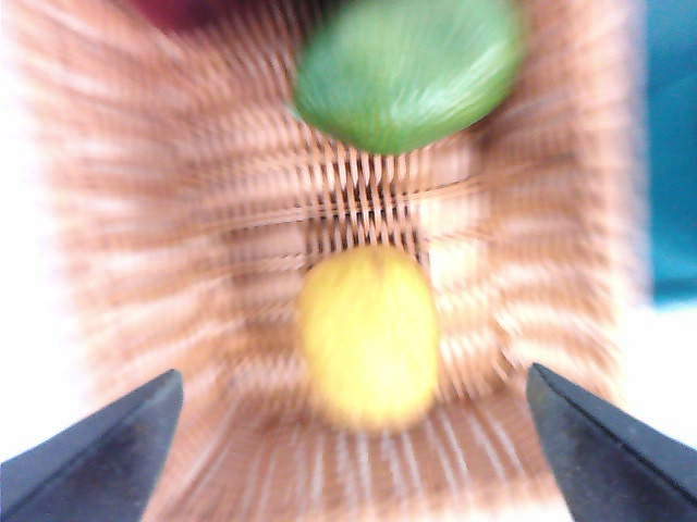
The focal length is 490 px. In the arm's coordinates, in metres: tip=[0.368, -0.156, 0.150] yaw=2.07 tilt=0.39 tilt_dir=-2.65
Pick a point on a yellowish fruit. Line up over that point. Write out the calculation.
Yellowish fruit: at (370, 338)
Where the gripper would land: (359, 344)
Gap right in the picture ≈ 0.005 m
Gap up in the picture ≈ 0.002 m
Picture right, in the arm's axes = (cos(yaw), sin(yaw)) = (cos(2.07), sin(2.07)) = (-0.479, 0.878)
Picture up, in the arm's axes = (-sin(yaw), cos(yaw)) = (-0.878, -0.479)
Move = gap right * picture right + gap up * picture up = 0.005 * (-0.479, 0.878) + 0.002 * (-0.878, -0.479) = (-0.004, 0.003) m
New position = tip + move = (0.368, -0.156) + (-0.004, 0.003) = (0.364, -0.153) m
Length of the move = sqrt((-0.004)^2 + 0.003^2) = 0.005 m
Lined up before moving (within 0.02 m)? 0.005 < 0.02, so yes
